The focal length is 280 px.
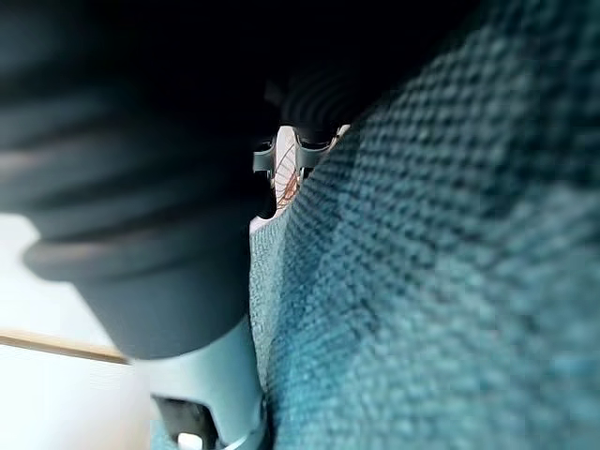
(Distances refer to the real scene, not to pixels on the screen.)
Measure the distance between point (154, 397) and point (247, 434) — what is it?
0.026m

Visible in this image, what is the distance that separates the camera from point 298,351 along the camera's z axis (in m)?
0.075

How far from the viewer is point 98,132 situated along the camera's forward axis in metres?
0.042

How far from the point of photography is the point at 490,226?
1.54 inches

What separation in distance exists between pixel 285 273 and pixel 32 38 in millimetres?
74

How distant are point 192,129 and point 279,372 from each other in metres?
0.067

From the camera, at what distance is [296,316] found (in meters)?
0.079

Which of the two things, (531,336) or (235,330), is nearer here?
(531,336)

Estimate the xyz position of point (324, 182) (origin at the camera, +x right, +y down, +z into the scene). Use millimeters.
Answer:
(9, -15, 78)

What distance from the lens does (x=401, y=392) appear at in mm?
48

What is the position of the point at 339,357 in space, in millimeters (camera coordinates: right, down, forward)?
(10, 26, 62)

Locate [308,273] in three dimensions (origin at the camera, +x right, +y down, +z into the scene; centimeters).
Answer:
(0.4, 1.0, 7.7)

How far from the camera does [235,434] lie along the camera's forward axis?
7.5 cm

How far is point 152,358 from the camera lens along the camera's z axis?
64 mm

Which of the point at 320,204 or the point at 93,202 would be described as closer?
the point at 93,202

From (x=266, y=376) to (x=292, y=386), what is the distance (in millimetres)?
17

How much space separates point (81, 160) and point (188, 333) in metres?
0.039

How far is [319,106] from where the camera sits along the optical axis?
6.9 centimetres

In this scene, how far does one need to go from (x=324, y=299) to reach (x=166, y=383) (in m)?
0.043

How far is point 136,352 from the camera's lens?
6.4 cm

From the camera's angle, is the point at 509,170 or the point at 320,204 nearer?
the point at 509,170
